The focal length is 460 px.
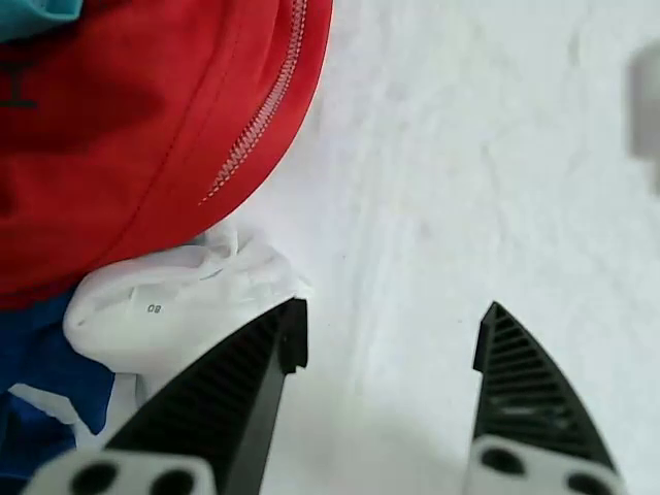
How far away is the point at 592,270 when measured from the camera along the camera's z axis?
209 mm

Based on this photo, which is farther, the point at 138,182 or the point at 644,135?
the point at 644,135

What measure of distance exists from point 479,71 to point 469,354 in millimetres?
128

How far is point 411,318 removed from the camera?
22.2 centimetres

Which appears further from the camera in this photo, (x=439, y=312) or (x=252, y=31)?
(x=439, y=312)

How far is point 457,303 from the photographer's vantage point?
218 millimetres

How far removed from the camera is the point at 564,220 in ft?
0.678

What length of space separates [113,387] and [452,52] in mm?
206

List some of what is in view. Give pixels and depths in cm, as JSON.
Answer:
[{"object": "red shirt", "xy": [134, 135], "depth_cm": 14.4}, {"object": "white shirt", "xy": [175, 299], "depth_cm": 17.1}, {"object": "blue shirt", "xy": [62, 356], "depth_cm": 17.7}]

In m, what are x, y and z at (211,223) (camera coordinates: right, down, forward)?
(-0.042, -0.009, 0.166)

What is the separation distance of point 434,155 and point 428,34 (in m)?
0.051

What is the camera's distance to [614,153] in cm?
19.9

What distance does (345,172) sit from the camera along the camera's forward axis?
0.214 meters

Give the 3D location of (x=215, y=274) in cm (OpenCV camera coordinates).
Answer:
(-4.4, 1.0, 18.0)

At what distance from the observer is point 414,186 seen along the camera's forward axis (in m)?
0.211

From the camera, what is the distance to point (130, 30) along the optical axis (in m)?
0.158

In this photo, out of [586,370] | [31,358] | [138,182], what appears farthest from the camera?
[586,370]

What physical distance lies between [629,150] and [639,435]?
0.133 metres
